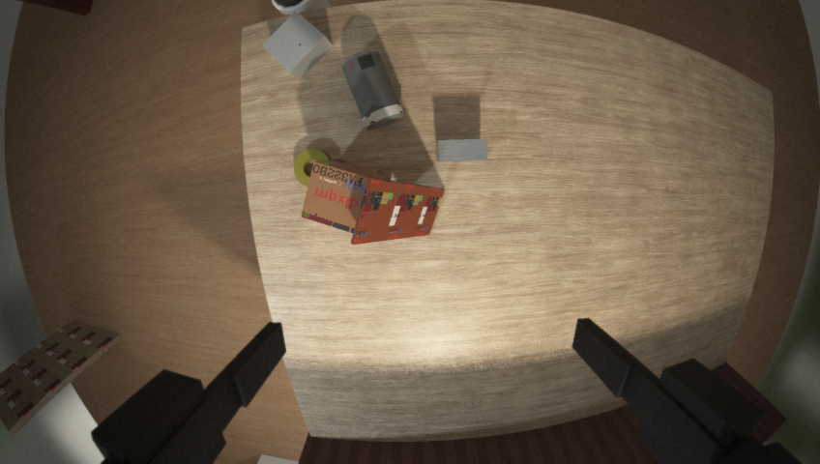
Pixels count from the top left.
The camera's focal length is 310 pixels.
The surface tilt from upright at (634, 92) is 90 deg.
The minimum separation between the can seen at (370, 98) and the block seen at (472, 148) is 7 centimetres.
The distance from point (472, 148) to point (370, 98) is 18 centimetres.
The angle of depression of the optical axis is 75 deg.
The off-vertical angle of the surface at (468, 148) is 90 deg.
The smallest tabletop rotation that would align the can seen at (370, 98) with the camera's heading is 24 deg.
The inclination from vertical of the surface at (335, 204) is 90 deg.
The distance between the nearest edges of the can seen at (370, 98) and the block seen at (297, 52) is 6 centimetres.
